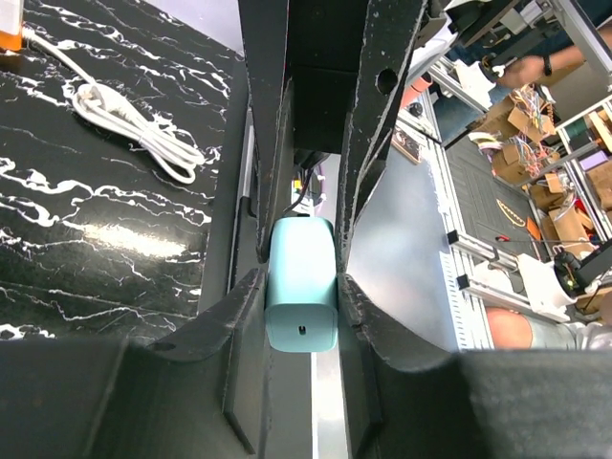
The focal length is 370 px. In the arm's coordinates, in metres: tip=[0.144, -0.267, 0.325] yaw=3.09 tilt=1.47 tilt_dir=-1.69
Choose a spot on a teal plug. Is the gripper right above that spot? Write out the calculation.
Teal plug: pixel (300, 295)
Spot straight below the gripper: (302, 281)
Gap right in the picture ≈ -0.009 m
Gap up in the picture ≈ -0.013 m
Picture right, in the arm's axes = (cos(yaw), sin(yaw)) = (cos(3.09), sin(3.09)) = (-0.999, 0.052)
Picture up, in the arm's axes = (-sin(yaw), cos(yaw)) = (-0.052, -0.999)
Move = gap right * picture right + gap up * picture up = -0.009 * (-0.999, 0.052) + (-0.013) * (-0.052, -0.999) = (0.010, 0.013) m
Target = tip + move = (0.144, -0.267) + (0.010, 0.013) = (0.154, -0.254) m
Distance to move = sqrt(0.010^2 + 0.013^2) = 0.016 m
Lined up (within 0.02 m)? 0.016 < 0.02, so yes
